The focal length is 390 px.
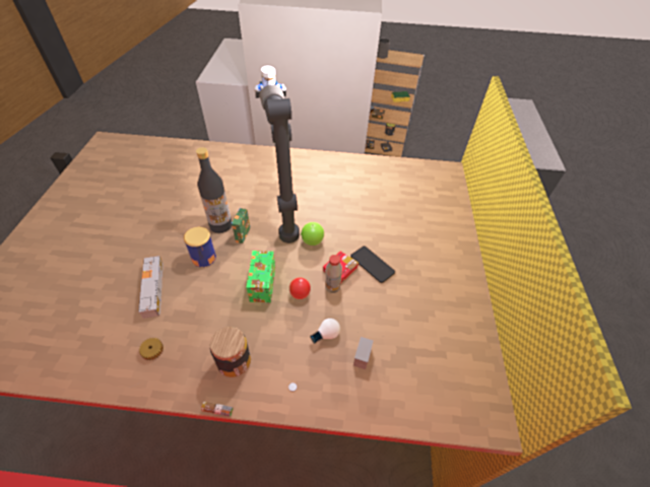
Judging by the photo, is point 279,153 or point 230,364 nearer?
point 230,364

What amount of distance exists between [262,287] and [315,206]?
428 millimetres

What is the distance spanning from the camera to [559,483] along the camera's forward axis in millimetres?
1545

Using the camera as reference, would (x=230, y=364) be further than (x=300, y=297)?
No

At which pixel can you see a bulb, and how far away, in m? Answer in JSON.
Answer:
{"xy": [326, 331], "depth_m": 1.003}

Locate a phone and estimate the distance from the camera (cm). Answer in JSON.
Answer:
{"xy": [373, 264], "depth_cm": 119.6}

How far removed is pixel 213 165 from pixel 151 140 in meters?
0.322

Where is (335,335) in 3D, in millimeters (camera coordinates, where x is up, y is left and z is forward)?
(-240, -28, 1011)

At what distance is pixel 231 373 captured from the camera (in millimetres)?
940

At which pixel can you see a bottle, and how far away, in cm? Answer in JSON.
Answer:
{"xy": [212, 195], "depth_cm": 114.4}

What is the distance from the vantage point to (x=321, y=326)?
3.337 feet

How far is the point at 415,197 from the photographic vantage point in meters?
1.412

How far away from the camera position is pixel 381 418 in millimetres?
909

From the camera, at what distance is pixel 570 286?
2.464 ft

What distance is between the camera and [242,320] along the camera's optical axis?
106.7cm

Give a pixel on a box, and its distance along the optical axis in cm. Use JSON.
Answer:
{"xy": [151, 287], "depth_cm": 108.3}

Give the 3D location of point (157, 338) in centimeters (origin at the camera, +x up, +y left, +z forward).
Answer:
(-24.7, 43.4, 100.4)

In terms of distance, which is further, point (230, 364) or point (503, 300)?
point (503, 300)

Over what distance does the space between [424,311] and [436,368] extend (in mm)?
167

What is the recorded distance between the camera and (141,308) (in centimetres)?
103.9

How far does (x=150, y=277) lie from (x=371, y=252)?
0.660m
